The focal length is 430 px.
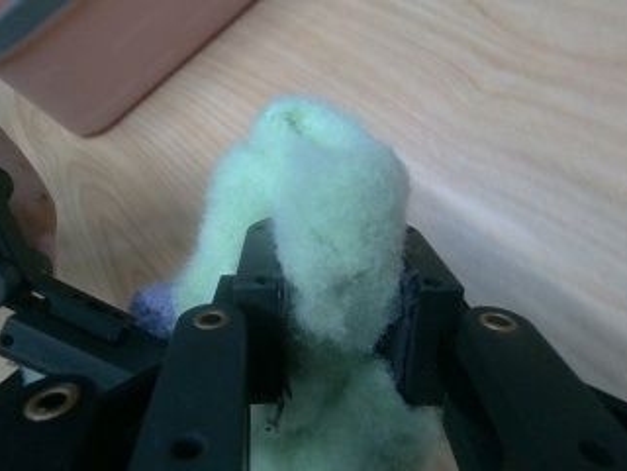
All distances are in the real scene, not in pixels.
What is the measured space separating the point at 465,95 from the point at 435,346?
156 mm

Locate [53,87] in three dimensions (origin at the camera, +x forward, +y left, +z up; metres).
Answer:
(0.244, 0.155, 0.089)

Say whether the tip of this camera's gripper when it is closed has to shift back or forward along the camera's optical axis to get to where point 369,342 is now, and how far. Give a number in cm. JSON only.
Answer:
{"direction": "back", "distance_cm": 2.9}

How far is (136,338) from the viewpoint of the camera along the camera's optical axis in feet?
0.305

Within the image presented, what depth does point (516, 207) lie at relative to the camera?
16.8 cm

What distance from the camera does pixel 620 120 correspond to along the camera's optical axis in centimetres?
17.2

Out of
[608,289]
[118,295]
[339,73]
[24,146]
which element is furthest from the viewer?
[24,146]

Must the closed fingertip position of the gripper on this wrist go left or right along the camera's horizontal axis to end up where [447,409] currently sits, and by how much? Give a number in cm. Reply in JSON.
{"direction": "right", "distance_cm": 2.1}

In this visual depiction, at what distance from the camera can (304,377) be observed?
0.269 ft

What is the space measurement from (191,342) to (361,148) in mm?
47

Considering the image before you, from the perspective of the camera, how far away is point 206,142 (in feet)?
0.795

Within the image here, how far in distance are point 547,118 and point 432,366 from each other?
0.146 m

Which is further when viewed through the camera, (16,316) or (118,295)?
(118,295)

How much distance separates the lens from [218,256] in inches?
3.71

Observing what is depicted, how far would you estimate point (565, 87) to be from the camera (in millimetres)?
186

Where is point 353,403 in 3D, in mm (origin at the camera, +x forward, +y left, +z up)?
(82, -8, -32)

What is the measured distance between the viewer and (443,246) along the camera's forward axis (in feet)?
0.555

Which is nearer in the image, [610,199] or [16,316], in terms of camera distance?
[16,316]

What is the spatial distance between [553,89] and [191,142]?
7.26 inches

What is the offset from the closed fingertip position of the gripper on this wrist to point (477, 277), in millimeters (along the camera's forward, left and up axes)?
(47, -58, -9)

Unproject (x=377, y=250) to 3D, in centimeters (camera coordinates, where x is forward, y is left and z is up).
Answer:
(8.0, -1.2, -0.3)

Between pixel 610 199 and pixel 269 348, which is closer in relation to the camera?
pixel 269 348

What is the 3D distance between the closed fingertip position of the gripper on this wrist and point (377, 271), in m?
0.034

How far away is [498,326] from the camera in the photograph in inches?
2.84

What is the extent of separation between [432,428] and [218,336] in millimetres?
44

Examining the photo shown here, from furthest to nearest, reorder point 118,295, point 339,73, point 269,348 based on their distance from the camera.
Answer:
point 339,73, point 118,295, point 269,348

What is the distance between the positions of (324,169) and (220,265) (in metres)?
0.033
